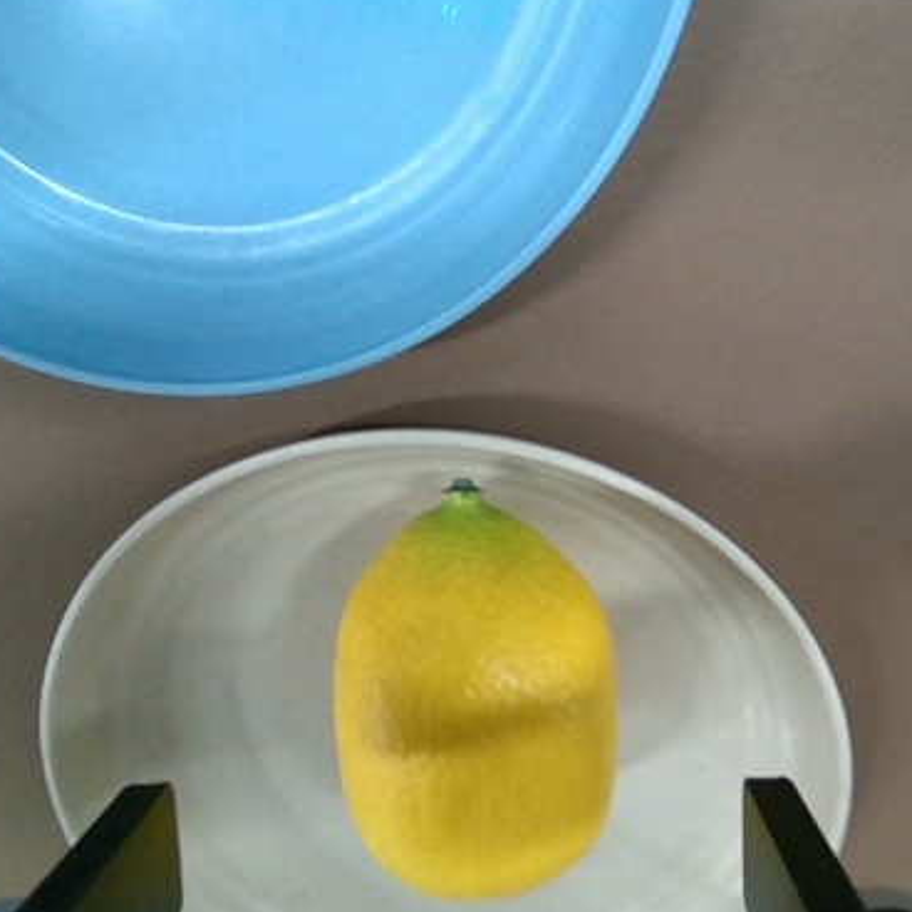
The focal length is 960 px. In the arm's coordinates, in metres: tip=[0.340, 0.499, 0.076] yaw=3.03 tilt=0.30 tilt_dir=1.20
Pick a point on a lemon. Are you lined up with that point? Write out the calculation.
Lemon: at (474, 670)
Going straight down, the gripper lands at: (474, 732)
Gap right in the image ~ -0.001 m
Gap up in the image ~ 0.010 m
Image right, in the arm's axes = (cos(yaw), sin(yaw)) = (cos(3.03), sin(3.03)) = (-0.994, 0.111)
Image up, in the arm's axes = (-sin(yaw), cos(yaw)) = (-0.111, -0.994)
Move = gap right * image right + gap up * image up = -0.001 * (-0.994, 0.111) + 0.010 * (-0.111, -0.994) = (0.000, -0.010) m
New position = tip + move = (0.340, 0.499) + (0.000, -0.010) = (0.340, 0.489) m
Distance to move = sqrt(0.000**2 + (-0.010)**2) = 0.010 m
Lined up (within 0.02 m)? 0.010 < 0.02, so yes
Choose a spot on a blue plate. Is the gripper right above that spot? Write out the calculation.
Blue plate: at (192, 120)
Going straight down, the gripper lands at: (474, 732)
Gap right in the image ~ -0.057 m
Gap up in the image ~ 0.105 m
Image right, in the arm's axes = (cos(yaw), sin(yaw)) = (cos(3.03), sin(3.03)) = (-0.994, 0.111)
Image up, in the arm's axes = (-sin(yaw), cos(yaw)) = (-0.111, -0.994)
Move = gap right * image right + gap up * image up = -0.057 * (-0.994, 0.111) + 0.105 * (-0.111, -0.994) = (0.045, -0.111) m
New position = tip + move = (0.340, 0.499) + (0.045, -0.111) = (0.385, 0.388) m
Distance to move = sqrt(0.045**2 + (-0.111)**2) = 0.120 m
Lined up (within 0.02 m)? 0.120 >= 0.02, so no
